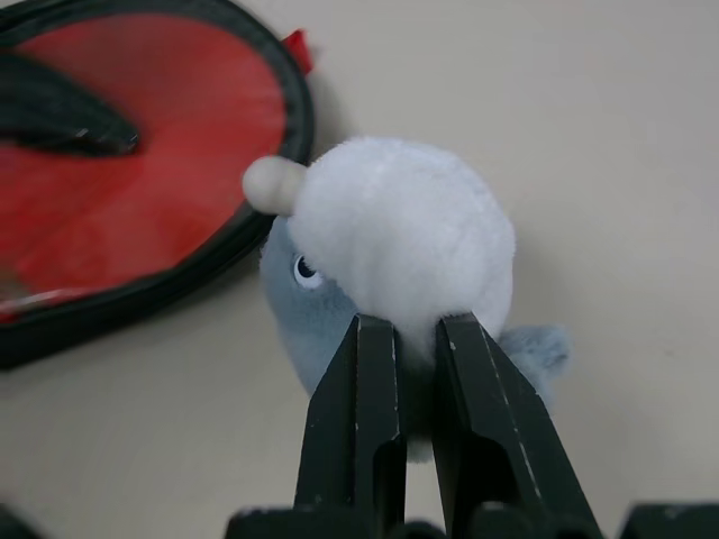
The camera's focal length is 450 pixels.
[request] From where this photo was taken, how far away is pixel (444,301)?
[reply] 8.2 centimeters
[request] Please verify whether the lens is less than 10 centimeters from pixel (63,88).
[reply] No
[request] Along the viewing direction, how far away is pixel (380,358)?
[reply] 7.3 centimeters
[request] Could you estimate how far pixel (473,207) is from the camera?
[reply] 9.1 centimeters
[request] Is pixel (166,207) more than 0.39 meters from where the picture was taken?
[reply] No
